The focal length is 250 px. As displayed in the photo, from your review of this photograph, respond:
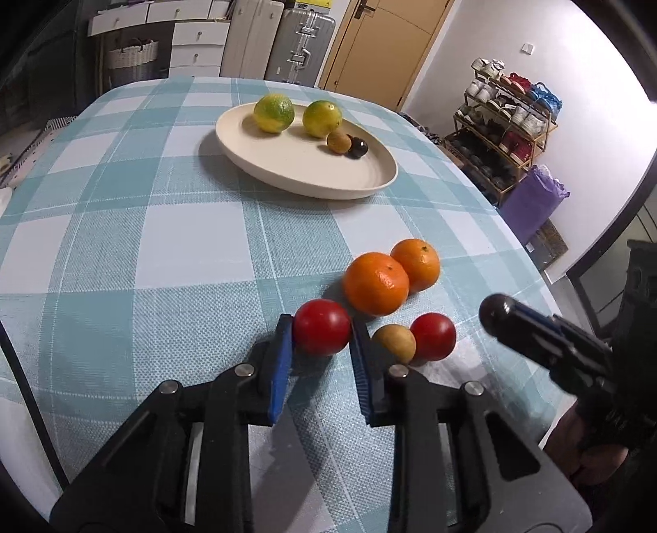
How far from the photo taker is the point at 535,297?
292mm

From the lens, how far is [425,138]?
566mm

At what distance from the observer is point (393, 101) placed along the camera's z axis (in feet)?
7.964

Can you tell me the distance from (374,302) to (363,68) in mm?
2743

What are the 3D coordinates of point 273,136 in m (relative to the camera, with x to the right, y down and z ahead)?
(-0.064, -0.160, 0.303)

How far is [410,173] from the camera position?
37.6cm

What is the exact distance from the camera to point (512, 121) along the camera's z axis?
1193 millimetres

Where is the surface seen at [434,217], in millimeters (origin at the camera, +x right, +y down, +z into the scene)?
(150, -55, 313)

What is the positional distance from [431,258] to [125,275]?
0.232m

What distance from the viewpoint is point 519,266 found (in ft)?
1.078

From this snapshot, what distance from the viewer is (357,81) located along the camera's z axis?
7.063ft

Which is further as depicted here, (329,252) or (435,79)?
(435,79)

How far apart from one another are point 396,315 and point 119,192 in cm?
27.3

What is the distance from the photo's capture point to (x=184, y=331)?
5.22 inches

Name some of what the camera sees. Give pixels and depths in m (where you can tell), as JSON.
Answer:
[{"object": "cream plate", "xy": [288, 172]}, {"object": "red tomato", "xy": [321, 334], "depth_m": 0.122}, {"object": "shoe rack", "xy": [505, 123], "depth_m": 1.327}, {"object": "small brown fruit", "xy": [394, 342], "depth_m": 0.143}]

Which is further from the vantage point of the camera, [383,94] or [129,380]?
[383,94]

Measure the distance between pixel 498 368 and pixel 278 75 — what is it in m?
2.018

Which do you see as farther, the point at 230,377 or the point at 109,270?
the point at 109,270
